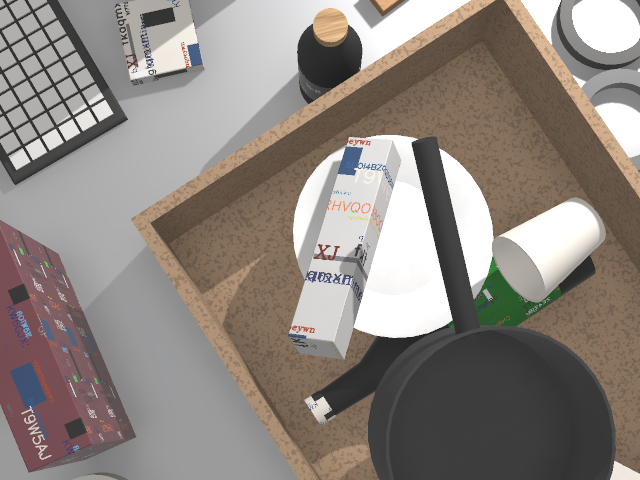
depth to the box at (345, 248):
1.33 meters
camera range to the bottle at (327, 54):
1.33 meters
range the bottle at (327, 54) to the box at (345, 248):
0.17 meters
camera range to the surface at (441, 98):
1.51 meters
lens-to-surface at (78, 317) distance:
1.44 meters
